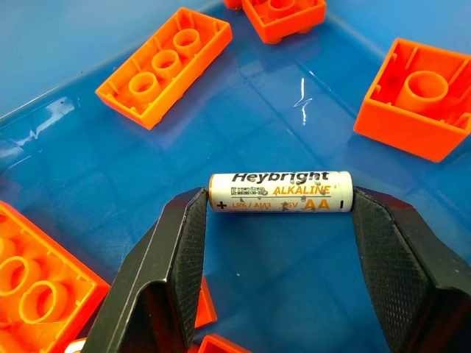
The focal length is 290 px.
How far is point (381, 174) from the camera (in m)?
0.11
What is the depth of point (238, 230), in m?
0.11
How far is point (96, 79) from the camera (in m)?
0.16
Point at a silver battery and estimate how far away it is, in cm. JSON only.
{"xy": [280, 193], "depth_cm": 10.1}
